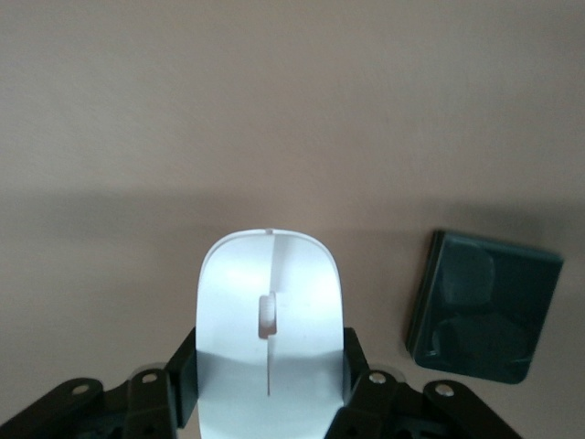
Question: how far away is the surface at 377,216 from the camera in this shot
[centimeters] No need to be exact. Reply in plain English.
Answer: From the lens, the surface at 377,216 is about 21 centimeters away.

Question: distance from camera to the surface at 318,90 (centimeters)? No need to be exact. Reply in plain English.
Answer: Measured from the camera, the surface at 318,90 is 20 centimeters away.

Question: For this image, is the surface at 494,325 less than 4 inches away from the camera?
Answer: no

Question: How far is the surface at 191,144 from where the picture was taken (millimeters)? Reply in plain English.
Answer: Seen from the camera, the surface at 191,144 lies at a depth of 209 millimeters.

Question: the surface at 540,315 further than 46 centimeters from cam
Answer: no

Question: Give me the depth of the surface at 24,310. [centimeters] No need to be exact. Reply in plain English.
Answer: The surface at 24,310 has a depth from the camera of 23 centimeters.

